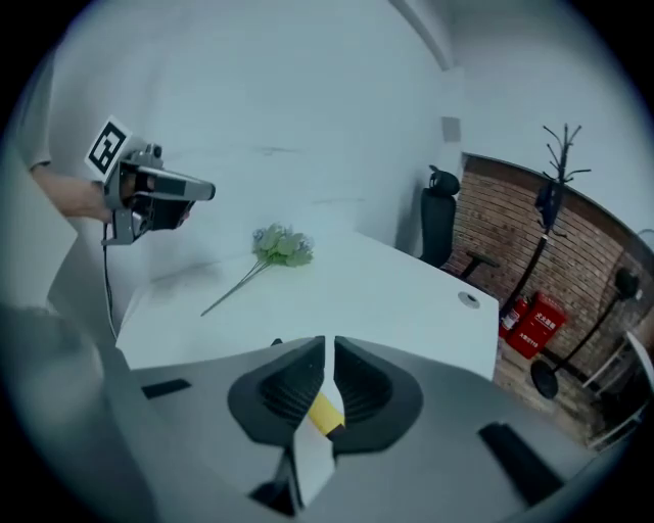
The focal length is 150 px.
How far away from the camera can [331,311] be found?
0.29 m

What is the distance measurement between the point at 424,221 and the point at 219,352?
104.7 cm

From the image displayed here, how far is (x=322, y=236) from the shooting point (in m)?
0.61

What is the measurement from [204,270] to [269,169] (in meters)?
0.34

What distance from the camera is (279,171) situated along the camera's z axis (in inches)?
16.03

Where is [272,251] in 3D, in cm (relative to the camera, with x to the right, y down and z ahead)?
(-14.6, -2.3, 38.7)

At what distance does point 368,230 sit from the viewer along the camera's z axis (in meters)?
0.79

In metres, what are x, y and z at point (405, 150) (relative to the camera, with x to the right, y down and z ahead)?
(0.437, -0.632, 0.722)

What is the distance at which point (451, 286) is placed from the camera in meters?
0.38

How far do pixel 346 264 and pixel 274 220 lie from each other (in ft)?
0.87

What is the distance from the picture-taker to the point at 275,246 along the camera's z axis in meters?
0.38

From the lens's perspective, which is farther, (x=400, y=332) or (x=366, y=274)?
(x=366, y=274)

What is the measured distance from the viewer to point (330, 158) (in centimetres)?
48.8

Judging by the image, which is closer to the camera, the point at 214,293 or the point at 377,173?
the point at 214,293

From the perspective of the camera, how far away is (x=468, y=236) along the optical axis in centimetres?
124.1

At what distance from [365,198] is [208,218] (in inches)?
24.38

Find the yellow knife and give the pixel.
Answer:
(328, 415)

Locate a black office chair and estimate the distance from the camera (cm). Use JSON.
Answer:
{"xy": [438, 221], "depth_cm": 88.7}

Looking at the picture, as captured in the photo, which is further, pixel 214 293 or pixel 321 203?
pixel 321 203
